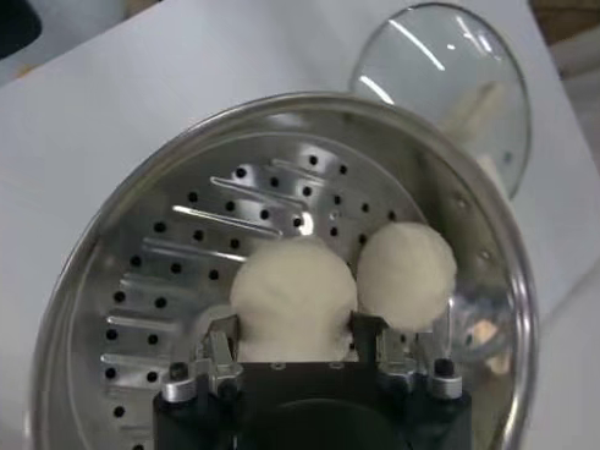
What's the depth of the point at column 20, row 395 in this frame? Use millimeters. 338
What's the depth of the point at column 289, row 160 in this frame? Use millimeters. 282
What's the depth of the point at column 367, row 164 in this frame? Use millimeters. 307
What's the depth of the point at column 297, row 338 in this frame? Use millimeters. 225
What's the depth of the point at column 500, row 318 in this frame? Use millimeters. 293
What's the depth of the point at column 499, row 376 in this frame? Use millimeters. 290
